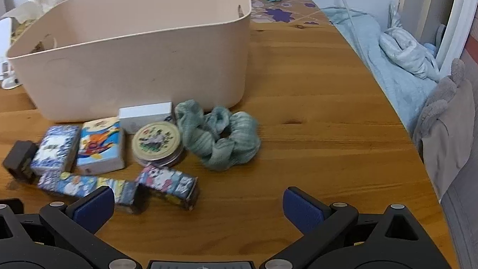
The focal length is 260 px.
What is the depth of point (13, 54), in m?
0.261
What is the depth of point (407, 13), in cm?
57.7
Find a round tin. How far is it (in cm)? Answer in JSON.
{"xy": [156, 143], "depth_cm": 26.0}
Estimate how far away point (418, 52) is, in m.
0.441
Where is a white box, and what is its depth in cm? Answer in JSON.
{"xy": [134, 117], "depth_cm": 27.8}
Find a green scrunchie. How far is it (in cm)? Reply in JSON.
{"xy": [201, 130], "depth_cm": 24.4}
